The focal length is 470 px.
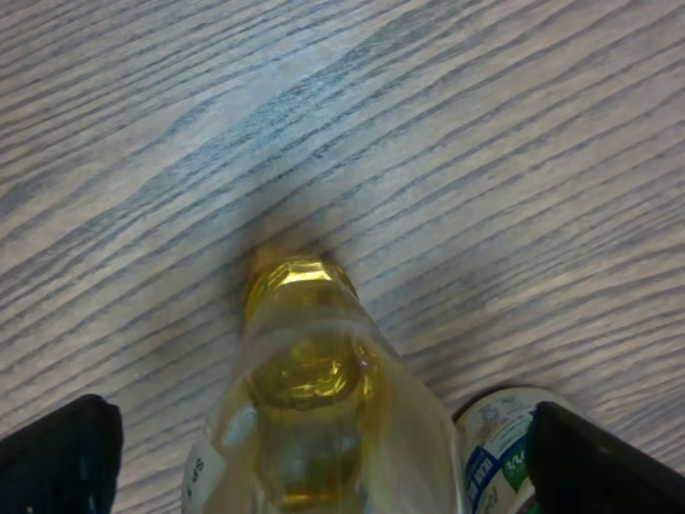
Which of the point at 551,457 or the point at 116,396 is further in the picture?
the point at 116,396

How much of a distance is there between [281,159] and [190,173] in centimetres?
3.6

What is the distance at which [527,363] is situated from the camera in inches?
7.88

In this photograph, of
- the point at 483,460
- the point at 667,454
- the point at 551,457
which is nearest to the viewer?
the point at 551,457

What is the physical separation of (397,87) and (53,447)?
160mm

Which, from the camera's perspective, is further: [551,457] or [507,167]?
[507,167]

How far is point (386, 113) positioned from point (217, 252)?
0.279 feet

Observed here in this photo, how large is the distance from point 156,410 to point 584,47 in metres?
0.225

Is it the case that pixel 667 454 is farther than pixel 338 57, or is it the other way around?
pixel 667 454

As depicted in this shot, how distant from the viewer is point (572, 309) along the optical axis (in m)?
0.199

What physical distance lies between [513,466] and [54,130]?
20.2 cm

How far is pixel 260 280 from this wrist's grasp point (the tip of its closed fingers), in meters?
0.094

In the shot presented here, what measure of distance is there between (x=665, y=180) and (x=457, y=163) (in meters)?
0.089

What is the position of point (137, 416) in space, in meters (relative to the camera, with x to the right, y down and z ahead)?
(-0.084, 0.065, 0.185)

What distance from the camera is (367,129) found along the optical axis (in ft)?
0.595

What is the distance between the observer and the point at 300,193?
0.182 meters

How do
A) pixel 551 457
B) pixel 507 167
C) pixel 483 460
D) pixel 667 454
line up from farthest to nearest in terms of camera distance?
pixel 667 454
pixel 507 167
pixel 483 460
pixel 551 457

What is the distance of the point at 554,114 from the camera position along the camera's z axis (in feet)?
0.619

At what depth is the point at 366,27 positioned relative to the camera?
177mm

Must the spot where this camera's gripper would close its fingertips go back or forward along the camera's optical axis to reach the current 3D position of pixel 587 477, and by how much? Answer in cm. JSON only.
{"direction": "back", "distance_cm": 1.8}

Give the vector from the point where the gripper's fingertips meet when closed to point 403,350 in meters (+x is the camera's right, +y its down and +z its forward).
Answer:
(0.030, 0.005, 0.099)

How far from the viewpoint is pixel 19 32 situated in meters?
0.164

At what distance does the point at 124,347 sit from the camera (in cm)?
18.1

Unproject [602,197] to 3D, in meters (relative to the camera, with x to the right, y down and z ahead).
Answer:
(0.107, -0.024, 0.195)

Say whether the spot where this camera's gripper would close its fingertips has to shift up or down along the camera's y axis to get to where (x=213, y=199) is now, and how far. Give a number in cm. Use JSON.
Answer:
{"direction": "up", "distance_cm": 5.6}

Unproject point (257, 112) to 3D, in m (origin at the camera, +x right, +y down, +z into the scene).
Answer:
(-0.033, -0.055, 0.176)

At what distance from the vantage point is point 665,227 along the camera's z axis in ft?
0.655
